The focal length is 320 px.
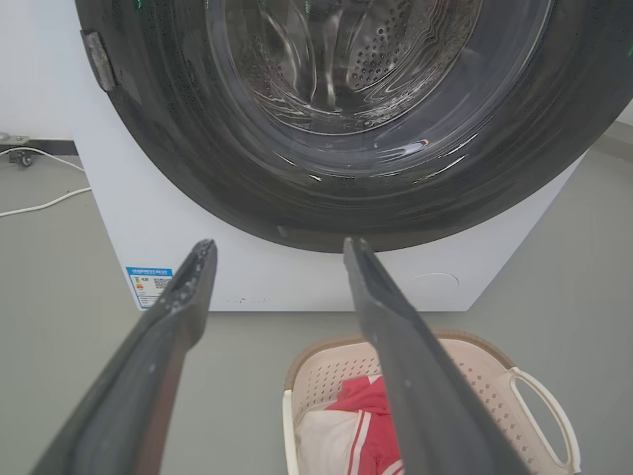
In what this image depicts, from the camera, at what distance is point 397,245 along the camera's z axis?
42.2cm

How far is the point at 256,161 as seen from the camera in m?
0.35

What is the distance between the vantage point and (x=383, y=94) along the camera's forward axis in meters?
0.40

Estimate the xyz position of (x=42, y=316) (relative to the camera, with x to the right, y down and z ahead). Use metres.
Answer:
(-0.509, 0.149, 0.552)

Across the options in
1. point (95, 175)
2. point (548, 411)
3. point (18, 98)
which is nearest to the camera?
point (95, 175)

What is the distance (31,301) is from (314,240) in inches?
22.86

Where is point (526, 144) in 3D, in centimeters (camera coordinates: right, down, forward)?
(22.2, -9.9, 35.2)

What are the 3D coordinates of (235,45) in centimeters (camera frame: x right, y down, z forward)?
(-8.1, -19.1, 30.7)

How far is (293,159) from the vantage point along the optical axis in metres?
0.37

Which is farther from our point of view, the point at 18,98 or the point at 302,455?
the point at 18,98

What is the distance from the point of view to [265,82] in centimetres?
35.4

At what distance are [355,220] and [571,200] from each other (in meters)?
1.02

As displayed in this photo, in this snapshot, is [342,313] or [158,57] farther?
[342,313]

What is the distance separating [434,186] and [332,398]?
0.34m

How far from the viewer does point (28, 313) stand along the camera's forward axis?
554 mm

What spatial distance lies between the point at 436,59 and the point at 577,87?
138 millimetres

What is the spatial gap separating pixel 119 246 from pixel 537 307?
2.677 feet

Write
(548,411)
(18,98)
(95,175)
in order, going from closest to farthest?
(95,175)
(548,411)
(18,98)

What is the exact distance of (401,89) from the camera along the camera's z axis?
388 millimetres

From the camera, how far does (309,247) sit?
0.42m

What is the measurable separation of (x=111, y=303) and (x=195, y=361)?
218mm

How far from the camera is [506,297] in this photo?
0.73 m

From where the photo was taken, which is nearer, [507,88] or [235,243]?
[507,88]
